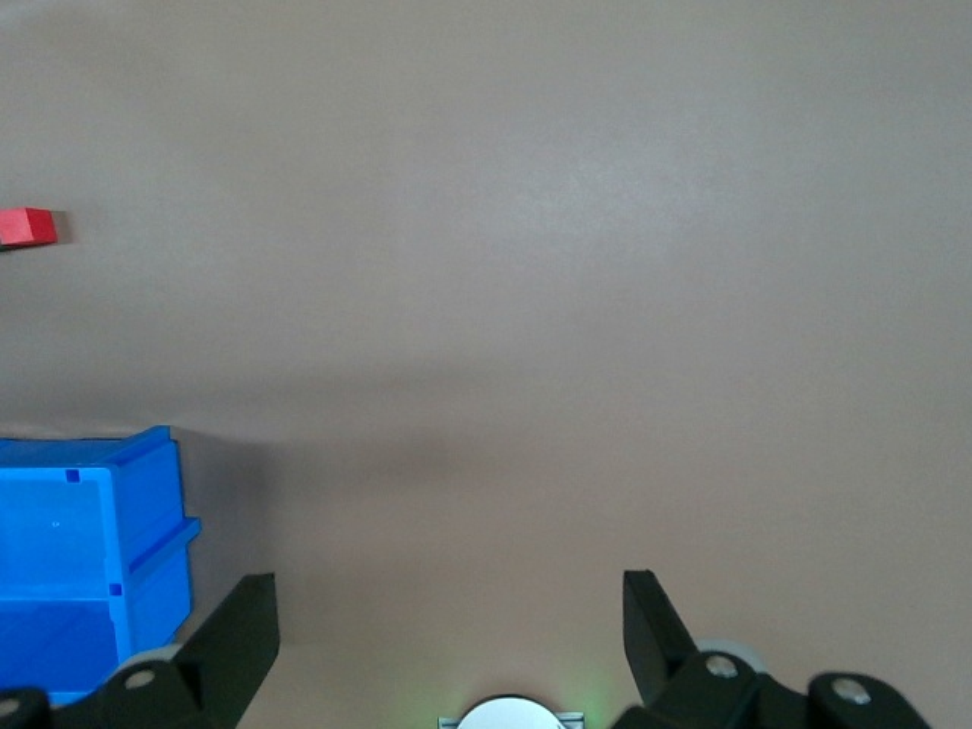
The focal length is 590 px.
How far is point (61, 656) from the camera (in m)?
0.630
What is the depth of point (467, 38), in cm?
61.4
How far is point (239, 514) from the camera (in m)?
0.714
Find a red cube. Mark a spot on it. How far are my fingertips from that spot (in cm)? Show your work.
Where the fingertips would meet: pixel (451, 580), depth ≈ 16.4 cm
Red cube: pixel (28, 228), depth ≈ 61.3 cm
Forward = object depth - fingertip depth = 61.3 - 16.4 = 44.9 cm
Right of the fingertips ≈ -47.6 cm
Down from the fingertips ≈ -20.6 cm
Total distance = sqrt(forward^2 + right^2 + down^2) = sqrt(44.9^2 + (-47.6)^2 + (-20.6)^2) = 68.6 cm
